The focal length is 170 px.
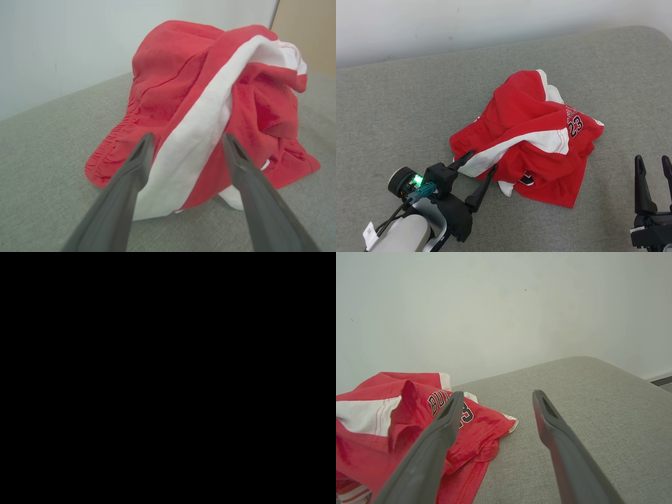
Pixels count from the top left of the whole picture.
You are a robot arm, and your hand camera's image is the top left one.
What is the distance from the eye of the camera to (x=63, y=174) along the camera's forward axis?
0.605 ft

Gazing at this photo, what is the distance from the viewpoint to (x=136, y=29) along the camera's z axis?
51.6 cm

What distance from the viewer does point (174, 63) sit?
140 millimetres

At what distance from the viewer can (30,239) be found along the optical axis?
13.9cm

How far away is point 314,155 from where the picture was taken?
0.707 feet

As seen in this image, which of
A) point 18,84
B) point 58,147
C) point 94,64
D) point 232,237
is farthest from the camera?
point 94,64

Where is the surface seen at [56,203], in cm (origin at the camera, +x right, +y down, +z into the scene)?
(-10.1, 7.0, 16.2)

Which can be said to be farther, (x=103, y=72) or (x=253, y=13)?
(x=253, y=13)

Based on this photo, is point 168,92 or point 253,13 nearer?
point 168,92

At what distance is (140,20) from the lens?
513 mm

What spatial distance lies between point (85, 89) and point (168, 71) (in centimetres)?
25.5

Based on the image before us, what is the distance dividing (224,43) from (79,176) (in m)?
0.181

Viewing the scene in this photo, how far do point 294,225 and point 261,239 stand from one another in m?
0.013

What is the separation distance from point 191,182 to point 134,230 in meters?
0.072

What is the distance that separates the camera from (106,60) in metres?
0.503

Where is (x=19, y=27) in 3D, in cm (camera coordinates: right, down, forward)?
(-30.2, -20.1, 35.1)

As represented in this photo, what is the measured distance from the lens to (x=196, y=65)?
0.125m
